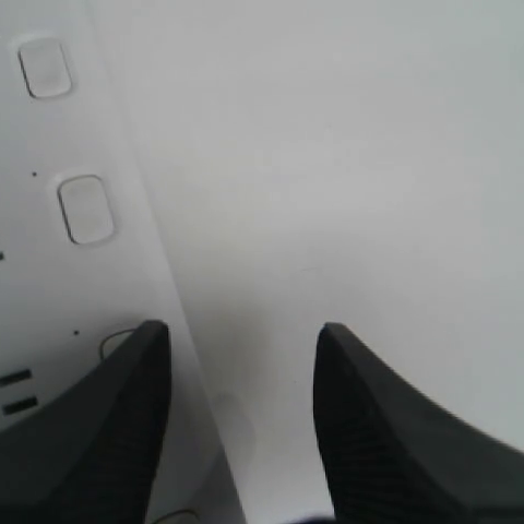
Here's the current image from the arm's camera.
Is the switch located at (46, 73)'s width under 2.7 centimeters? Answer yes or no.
Yes

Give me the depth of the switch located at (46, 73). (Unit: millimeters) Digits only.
148

